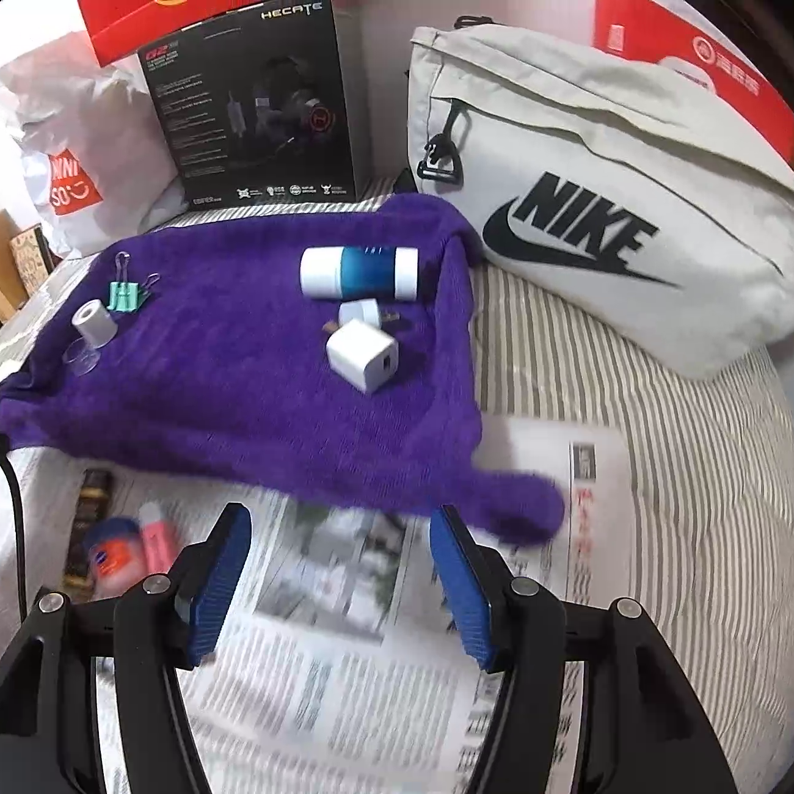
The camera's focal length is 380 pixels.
Query: In the real world, how wide is the white charger cube at (363,361) (cm)?
Result: 4.0 cm.
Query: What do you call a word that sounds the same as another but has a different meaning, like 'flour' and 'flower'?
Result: It is called a homophone.
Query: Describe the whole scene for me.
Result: Several small items lie on a cloth and on newspaper, which rest on a striped, quilted surface. Bags and boxes stand along the back, and two black gripper fingers with blue pads reach in from the bottom.
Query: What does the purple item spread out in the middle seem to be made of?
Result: It seems to be made of soft, fuzzy towel-like fabric.
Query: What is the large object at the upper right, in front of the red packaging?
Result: It is a pale Nike bag with a black logo.
